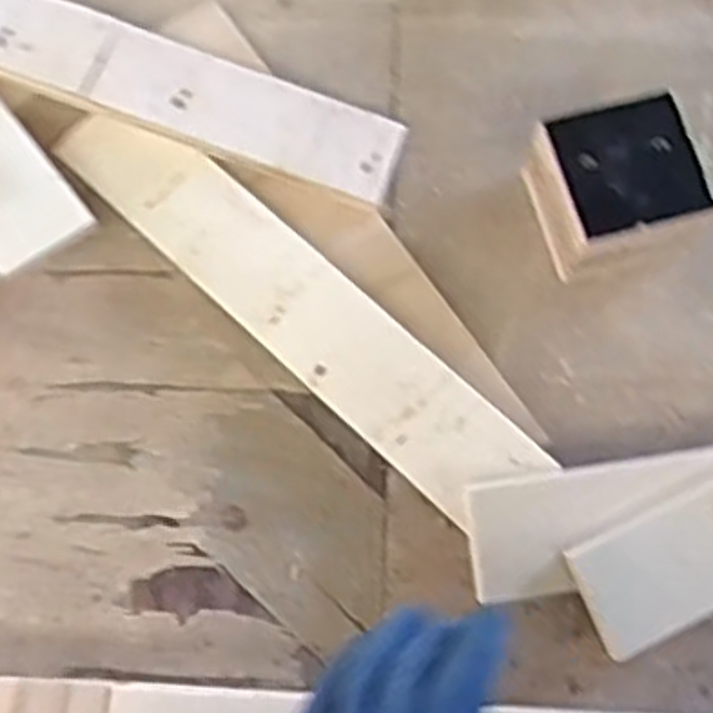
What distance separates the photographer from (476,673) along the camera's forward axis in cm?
47.7

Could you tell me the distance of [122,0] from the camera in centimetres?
77.1

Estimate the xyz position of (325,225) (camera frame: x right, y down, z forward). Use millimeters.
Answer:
(-22, -90, 690)

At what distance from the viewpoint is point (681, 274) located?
2.321ft

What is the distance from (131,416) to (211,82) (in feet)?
0.78

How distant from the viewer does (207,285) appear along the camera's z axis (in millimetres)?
682

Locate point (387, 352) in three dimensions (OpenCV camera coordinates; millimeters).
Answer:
(19, -3, 660)

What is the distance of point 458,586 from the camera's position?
64.2 centimetres

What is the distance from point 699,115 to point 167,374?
1.407 ft

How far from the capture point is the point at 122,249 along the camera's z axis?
698 mm

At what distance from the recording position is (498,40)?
766mm

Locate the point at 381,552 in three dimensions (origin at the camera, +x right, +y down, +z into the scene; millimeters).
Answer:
(15, 125, 652)

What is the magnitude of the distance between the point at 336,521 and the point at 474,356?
0.14 metres

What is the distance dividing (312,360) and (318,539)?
0.12 meters

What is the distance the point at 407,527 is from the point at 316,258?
186 millimetres

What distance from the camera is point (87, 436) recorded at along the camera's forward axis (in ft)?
2.18

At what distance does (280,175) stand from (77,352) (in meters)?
0.18

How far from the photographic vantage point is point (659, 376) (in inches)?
27.20
